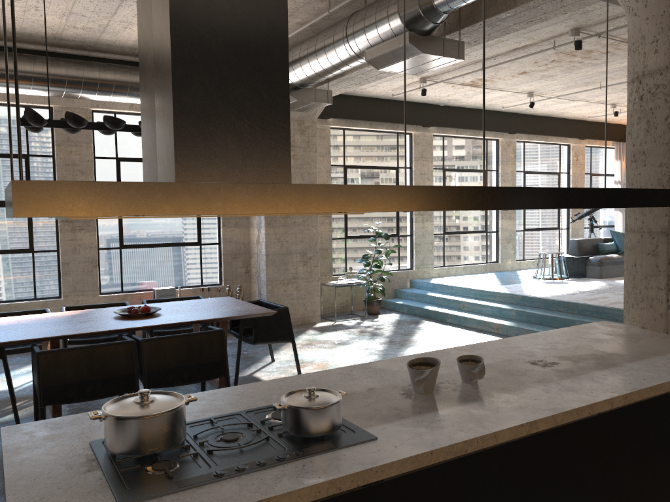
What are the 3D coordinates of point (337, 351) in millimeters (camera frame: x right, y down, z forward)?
(36, 1237, 7148)

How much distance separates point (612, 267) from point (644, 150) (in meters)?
7.62

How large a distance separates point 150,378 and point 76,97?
430 cm

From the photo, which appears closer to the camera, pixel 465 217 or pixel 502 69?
pixel 502 69

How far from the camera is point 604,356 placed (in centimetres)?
294

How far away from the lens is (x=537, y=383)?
2.50 meters

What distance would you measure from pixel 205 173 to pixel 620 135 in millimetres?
13916

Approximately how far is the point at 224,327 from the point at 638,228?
3.65 metres

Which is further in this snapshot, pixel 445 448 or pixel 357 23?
pixel 357 23

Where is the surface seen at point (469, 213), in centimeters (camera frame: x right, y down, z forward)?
(267, -75, 1153)

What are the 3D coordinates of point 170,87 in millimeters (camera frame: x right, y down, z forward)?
(-477, -473, 1681)

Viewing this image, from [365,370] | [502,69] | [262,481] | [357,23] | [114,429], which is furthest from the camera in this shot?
[502,69]

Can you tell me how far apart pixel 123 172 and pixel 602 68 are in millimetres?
6843

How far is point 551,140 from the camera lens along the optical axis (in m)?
12.5

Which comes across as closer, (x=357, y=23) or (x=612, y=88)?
(x=357, y=23)

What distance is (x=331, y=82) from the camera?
721 cm

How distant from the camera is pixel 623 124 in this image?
1355 centimetres

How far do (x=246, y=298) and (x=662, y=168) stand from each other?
21.9ft

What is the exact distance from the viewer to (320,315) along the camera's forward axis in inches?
359

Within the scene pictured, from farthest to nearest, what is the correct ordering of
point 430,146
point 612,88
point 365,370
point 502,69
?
point 430,146
point 612,88
point 502,69
point 365,370

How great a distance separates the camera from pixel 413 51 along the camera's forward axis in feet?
16.3

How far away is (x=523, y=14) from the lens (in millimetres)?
4802

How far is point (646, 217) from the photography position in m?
3.53
